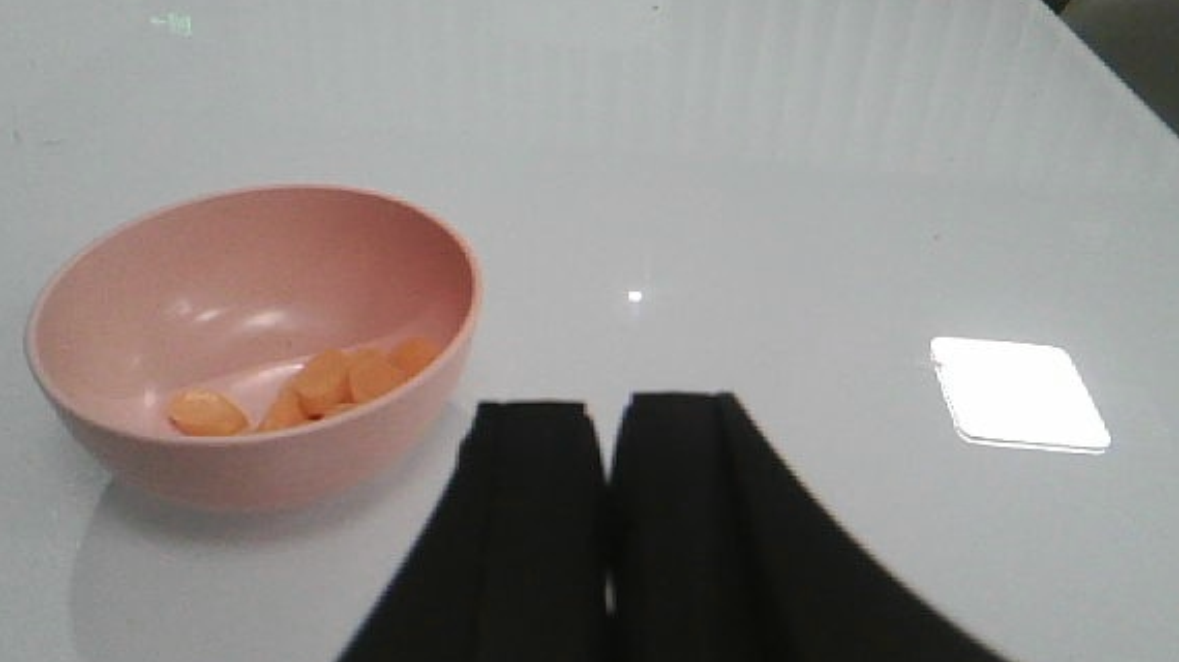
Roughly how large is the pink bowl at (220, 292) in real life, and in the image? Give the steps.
Real span ≈ 12.5 cm
Opposite edges: (27, 347), (468, 347)
Span in pixels = 468 - 27 = 441 px
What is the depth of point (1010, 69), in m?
0.678
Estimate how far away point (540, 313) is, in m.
0.420
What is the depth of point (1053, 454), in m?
0.369
